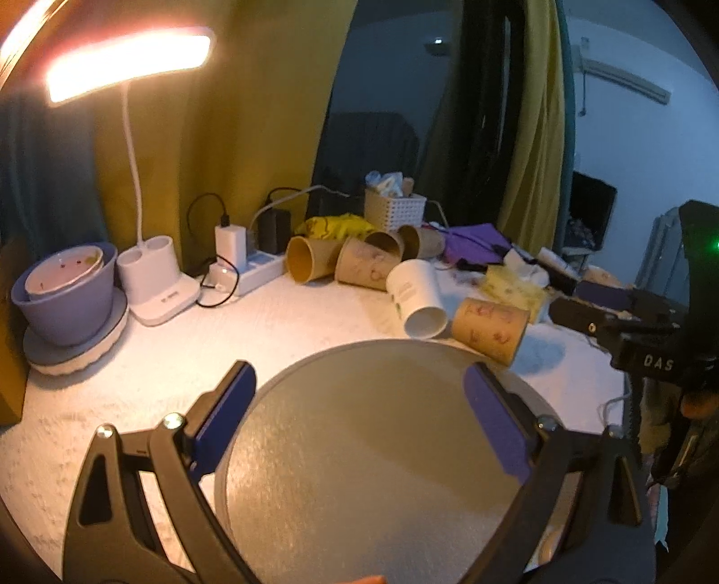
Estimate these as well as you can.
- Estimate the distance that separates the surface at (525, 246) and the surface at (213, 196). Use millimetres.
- about 1165 millimetres
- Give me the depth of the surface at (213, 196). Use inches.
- about 14 inches
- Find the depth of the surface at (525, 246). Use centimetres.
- about 103 centimetres
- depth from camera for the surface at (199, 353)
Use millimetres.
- about 251 millimetres
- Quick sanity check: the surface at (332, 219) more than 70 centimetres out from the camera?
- nope
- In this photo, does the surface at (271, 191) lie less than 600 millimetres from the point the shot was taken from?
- yep
